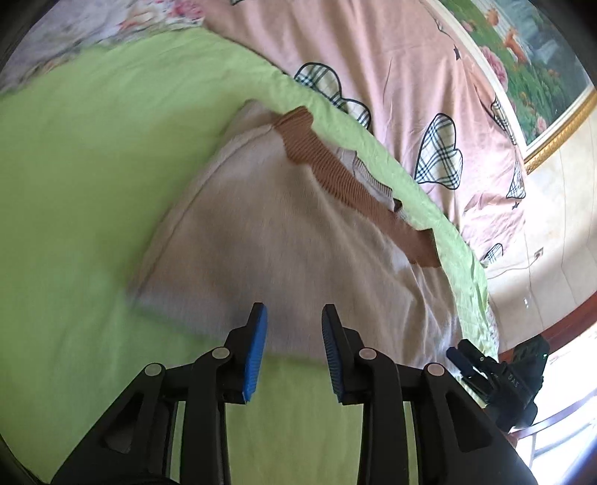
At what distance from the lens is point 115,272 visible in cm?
10.4

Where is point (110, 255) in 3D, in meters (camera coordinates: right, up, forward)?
(-0.109, -0.003, 0.105)

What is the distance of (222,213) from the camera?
5.86 inches

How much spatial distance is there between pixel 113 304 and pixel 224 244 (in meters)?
0.08

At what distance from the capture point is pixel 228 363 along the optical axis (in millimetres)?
73

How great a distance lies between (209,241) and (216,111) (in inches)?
6.78

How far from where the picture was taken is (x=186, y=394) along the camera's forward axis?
6.3cm

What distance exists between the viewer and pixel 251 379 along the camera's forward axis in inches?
2.88

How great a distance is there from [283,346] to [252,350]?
0.231 feet

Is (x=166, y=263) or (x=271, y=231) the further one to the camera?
(x=271, y=231)

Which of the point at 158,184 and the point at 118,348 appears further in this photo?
the point at 158,184

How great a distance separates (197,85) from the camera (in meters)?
0.21

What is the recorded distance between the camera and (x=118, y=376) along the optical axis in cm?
7.6

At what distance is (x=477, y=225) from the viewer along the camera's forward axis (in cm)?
60.5

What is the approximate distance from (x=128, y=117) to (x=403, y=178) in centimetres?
52.9

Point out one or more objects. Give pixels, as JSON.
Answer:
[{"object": "brown ribbed band", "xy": [345, 187]}, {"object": "lime-green bed sheet", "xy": [86, 179]}]

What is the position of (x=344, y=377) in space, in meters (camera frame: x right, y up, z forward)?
(0.018, -0.045, 0.071)

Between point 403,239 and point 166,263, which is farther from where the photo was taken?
point 403,239
